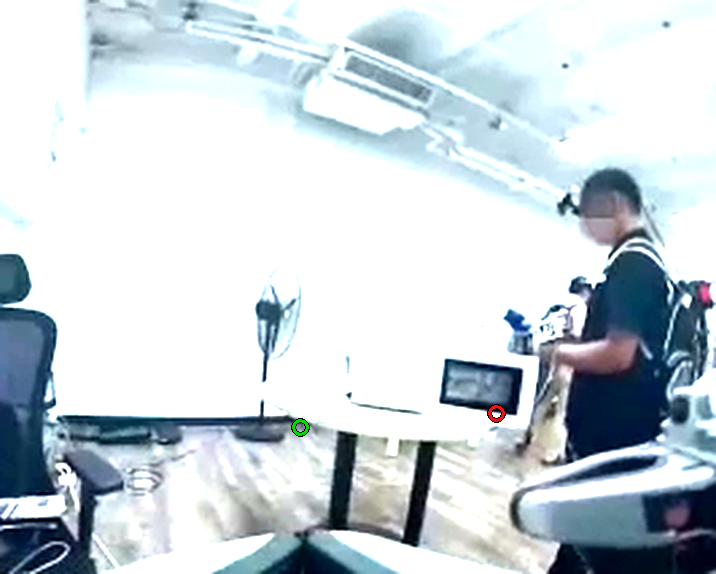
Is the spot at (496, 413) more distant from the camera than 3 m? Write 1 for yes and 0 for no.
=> 0
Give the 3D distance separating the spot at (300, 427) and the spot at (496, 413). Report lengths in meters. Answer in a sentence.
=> The distance is about 2.60 m.
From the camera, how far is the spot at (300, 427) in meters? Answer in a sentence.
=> The spot at (300, 427) sits about 3.59 m away.
